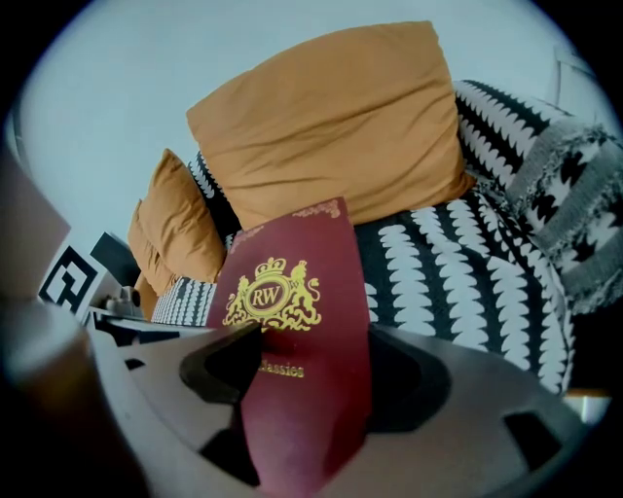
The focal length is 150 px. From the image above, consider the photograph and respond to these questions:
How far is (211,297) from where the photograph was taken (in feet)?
1.117

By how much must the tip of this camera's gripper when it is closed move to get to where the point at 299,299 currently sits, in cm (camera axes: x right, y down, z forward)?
(-0.3, -1.8, 0.1)

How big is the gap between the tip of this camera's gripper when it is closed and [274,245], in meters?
0.085

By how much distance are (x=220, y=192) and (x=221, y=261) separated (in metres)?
0.217

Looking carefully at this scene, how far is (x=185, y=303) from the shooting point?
0.398m

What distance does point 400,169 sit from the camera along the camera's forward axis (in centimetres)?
17.9

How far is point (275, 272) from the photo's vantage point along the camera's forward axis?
0.138m

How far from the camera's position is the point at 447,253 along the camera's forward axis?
0.150m

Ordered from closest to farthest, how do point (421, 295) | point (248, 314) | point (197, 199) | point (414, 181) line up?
1. point (248, 314)
2. point (421, 295)
3. point (414, 181)
4. point (197, 199)

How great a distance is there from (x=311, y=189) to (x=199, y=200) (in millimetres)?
305

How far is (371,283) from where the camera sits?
0.604 feet

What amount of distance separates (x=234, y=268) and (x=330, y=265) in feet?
0.390

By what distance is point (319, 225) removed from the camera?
0.140 meters

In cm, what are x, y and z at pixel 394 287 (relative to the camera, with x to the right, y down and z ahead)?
(10.3, 4.4, 16.8)

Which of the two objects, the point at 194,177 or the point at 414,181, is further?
the point at 194,177

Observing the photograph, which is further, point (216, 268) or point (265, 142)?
point (216, 268)

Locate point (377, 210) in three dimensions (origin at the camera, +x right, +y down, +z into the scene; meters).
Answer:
(0.104, -0.067, 0.220)

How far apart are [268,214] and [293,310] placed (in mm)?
212

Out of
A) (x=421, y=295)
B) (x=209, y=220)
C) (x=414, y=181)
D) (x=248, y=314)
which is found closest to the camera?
(x=248, y=314)

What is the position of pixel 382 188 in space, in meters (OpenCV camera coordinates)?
(0.105, -0.097, 0.198)

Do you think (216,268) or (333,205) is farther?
(216,268)

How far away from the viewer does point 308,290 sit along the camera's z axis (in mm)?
102

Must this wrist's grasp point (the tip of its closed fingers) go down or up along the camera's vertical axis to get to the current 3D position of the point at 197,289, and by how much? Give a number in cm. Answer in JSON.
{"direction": "down", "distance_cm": 7.0}

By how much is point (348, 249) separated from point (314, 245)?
2.9cm

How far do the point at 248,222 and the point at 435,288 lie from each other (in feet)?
1.144

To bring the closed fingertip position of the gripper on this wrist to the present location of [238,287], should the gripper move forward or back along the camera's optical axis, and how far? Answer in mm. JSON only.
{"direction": "forward", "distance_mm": 38}

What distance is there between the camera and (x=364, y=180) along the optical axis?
198 mm
